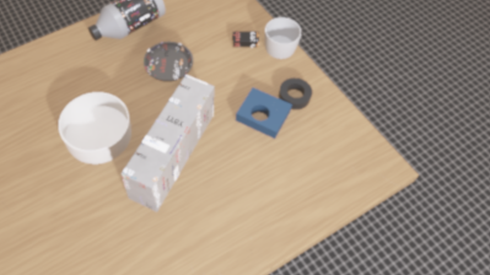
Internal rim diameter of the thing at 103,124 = 114 millimeters
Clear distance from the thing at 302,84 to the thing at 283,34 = 59 millimeters
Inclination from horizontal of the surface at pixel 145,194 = 90°
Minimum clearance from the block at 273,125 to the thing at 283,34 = 98 millimeters
